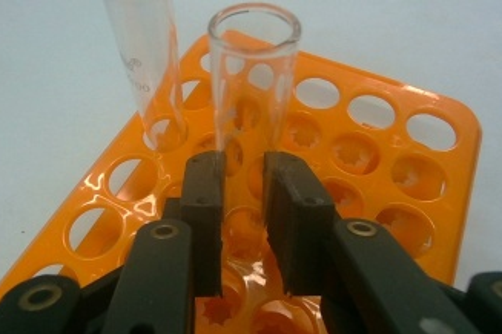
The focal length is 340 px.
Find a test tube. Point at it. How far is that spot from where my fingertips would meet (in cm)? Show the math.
Where the fingertips would meet: at (245, 203), depth ≈ 11.2 cm
Test tube: at (142, 19), depth ≈ 7.1 cm
Ahead = object depth − fingertip depth = 7.1 − 11.2 = -4.1 cm
Right of the fingertips ≈ -2.5 cm
Down from the fingertips ≈ -4.2 cm
Straight-line distance = √(ahead² + right² + down²) = √((-4.1)² + (-2.5)² + (-4.2)²) = 6.4 cm
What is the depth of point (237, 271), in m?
0.09
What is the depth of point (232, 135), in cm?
7.4
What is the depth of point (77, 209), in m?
0.12
